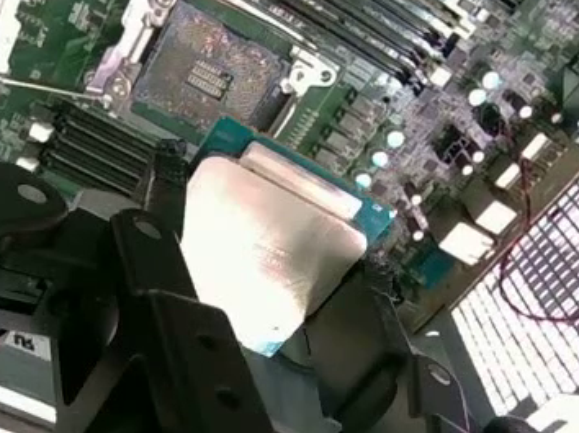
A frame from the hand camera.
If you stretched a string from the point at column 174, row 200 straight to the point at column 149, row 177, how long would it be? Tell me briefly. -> ~10 millimeters
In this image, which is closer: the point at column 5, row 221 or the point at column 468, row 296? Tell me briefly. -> Should be the point at column 5, row 221.
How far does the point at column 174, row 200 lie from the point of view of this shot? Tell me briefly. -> I'd estimate 125 millimeters.
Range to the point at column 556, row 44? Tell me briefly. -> It's 320 millimeters away.
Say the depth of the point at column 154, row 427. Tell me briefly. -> I'd say 74 millimeters.
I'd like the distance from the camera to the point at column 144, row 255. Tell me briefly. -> About 99 millimeters from the camera.
